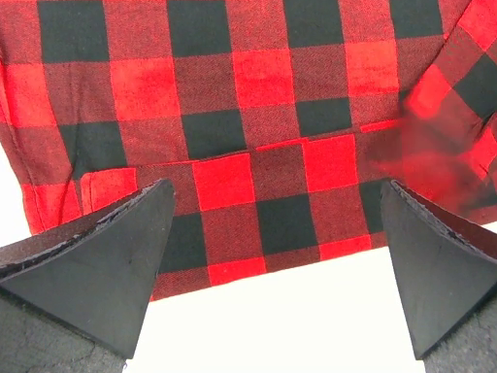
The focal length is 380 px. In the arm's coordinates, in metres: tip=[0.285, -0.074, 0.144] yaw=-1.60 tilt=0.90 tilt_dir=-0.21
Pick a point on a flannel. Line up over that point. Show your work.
Flannel: at (275, 60)
Going straight down, the gripper lands at: (248, 168)
Offset right in the image ≈ 0.019 m
Offset up in the image ≈ 0.077 m
Image right, in the arm's axes = (cos(yaw), sin(yaw)) = (cos(-1.60), sin(-1.60)) = (-0.029, -1.000)
Image up, in the arm's axes = (-sin(yaw), cos(yaw)) = (1.000, -0.029)
Move = offset right * image right + offset up * image up = 0.019 * (-0.029, -1.000) + 0.077 * (1.000, -0.029) = (0.076, -0.021) m
Target = tip + move = (0.285, -0.074) + (0.076, -0.021) = (0.361, -0.095) m
Distance to move = sqrt(0.076^2 + (-0.021)^2) = 0.079 m
Already lined up (within 0.02 m)? 0.079 >= 0.02, so no
